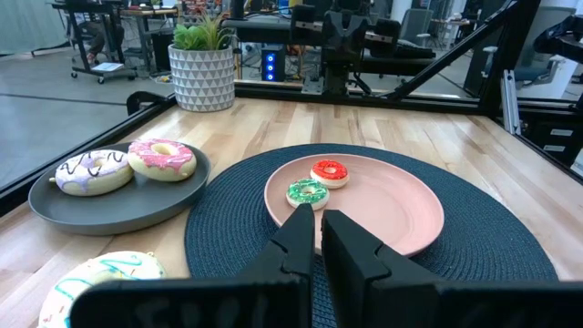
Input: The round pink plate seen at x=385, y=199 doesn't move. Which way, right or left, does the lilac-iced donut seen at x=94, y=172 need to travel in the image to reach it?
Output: Right.
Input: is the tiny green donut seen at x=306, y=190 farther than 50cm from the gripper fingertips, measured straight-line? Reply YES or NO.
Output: NO.
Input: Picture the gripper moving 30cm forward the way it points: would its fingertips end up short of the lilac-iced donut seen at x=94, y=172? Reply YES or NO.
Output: NO.
